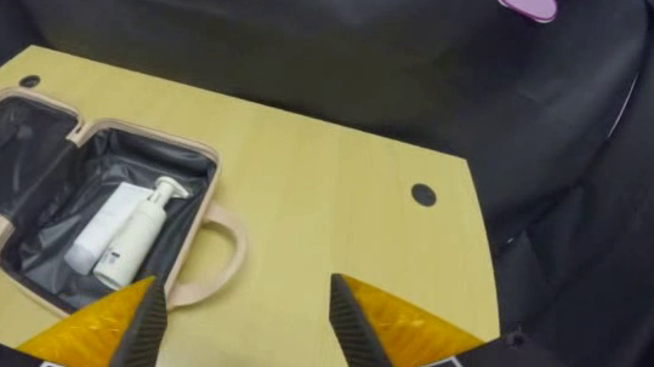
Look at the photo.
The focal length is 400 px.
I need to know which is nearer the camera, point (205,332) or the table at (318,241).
That's point (205,332).
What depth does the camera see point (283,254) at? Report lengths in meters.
0.563m from the camera.
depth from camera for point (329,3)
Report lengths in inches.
Roughly 25.9in.
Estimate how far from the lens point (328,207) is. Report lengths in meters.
It's 0.654m away.
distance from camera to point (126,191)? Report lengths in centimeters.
Maybe 50.1cm.
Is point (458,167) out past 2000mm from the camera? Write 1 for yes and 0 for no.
0
